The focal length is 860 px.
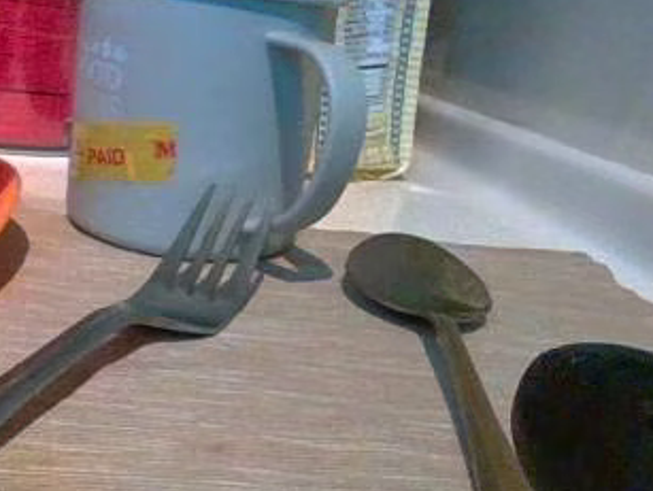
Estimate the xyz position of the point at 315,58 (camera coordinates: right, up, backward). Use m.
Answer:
(-0.003, 0.048, -0.229)

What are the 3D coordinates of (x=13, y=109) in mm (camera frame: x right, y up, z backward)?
(-134, 59, -359)

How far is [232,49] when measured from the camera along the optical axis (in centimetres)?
23.4

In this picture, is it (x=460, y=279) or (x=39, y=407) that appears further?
(x=460, y=279)

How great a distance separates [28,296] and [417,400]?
0.300 feet

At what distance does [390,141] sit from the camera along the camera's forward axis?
0.448 m

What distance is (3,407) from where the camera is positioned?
0.138 metres

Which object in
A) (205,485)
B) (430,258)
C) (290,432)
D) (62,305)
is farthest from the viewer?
(430,258)

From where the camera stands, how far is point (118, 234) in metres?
0.245

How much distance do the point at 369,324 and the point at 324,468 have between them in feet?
0.247

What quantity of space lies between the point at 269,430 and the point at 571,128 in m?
0.290

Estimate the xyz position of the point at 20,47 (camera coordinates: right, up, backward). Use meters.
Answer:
(-0.128, 0.083, -0.352)

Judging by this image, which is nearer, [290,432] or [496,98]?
[290,432]

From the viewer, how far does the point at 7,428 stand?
0.138 metres

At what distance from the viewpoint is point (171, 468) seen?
0.137m

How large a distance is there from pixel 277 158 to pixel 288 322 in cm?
5.8

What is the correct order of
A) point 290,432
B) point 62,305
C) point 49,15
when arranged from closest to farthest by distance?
1. point 290,432
2. point 62,305
3. point 49,15

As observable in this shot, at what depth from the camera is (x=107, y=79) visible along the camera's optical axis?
0.242 m

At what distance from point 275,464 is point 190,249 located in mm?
100

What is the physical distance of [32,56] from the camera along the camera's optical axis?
35.5 cm

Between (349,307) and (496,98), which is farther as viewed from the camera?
(496,98)

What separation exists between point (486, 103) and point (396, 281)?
0.269m

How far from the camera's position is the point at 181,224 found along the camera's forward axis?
0.241 m
